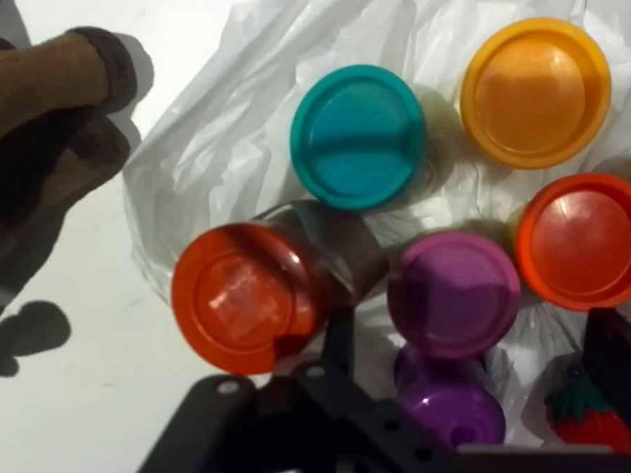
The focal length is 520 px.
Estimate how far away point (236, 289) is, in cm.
14.6
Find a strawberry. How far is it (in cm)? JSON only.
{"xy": [583, 419], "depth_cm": 23.2}
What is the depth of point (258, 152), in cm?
21.3
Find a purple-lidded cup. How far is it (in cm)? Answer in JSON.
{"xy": [454, 290], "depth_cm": 19.9}
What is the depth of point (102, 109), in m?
0.230
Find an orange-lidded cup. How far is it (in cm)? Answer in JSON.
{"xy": [535, 84], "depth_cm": 18.4}
